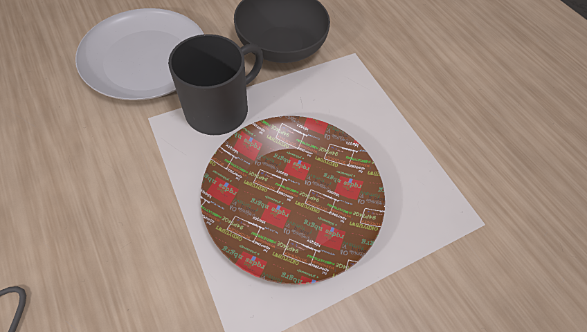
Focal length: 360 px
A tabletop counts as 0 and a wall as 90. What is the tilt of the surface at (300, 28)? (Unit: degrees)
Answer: 26 degrees
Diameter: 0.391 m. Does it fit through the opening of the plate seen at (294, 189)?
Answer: no
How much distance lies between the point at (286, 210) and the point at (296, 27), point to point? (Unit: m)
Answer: 0.297 m
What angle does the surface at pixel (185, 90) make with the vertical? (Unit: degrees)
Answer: 0 degrees
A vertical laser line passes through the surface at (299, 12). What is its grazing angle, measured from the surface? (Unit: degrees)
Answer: 43 degrees
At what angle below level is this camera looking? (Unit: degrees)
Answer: 61 degrees
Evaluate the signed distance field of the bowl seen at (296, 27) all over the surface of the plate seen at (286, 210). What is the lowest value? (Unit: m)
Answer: 0.084 m
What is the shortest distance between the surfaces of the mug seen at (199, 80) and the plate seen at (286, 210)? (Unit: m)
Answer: 0.015 m
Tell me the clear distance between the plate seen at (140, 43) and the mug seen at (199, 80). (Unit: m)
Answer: 0.006 m
